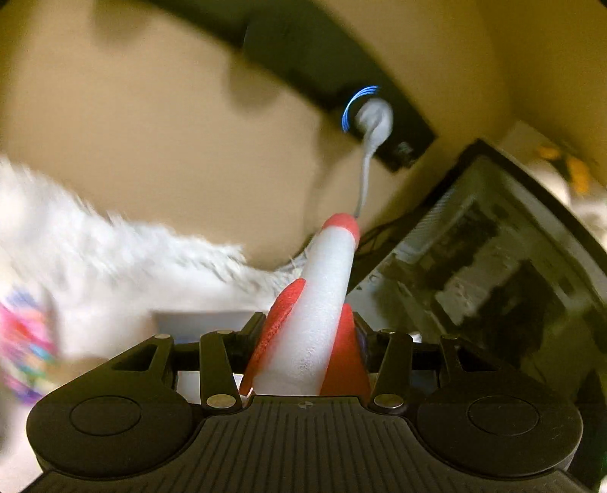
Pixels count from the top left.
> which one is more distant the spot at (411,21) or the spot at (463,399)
The spot at (411,21).
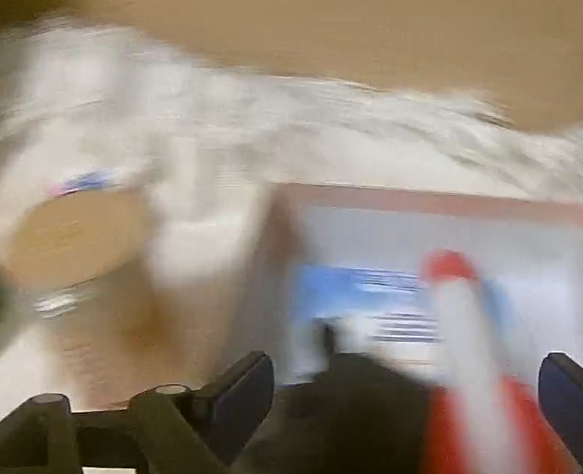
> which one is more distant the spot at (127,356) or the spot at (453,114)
The spot at (453,114).
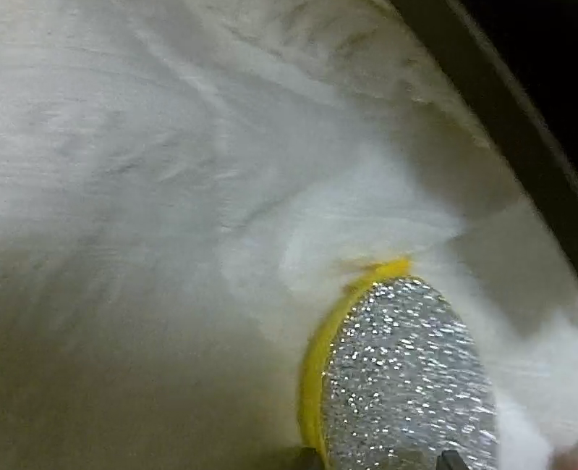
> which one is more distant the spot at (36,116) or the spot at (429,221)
The spot at (429,221).
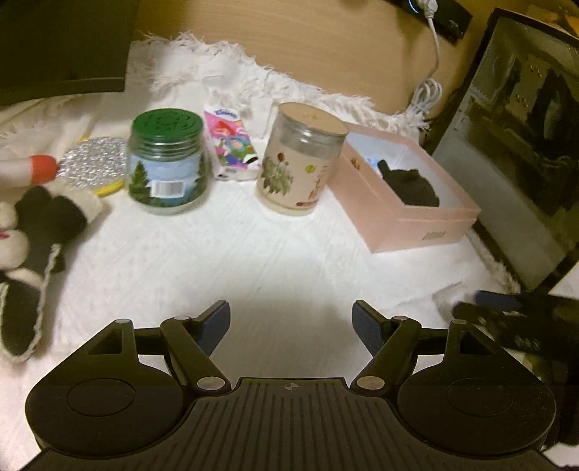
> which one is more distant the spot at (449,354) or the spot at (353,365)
The spot at (353,365).
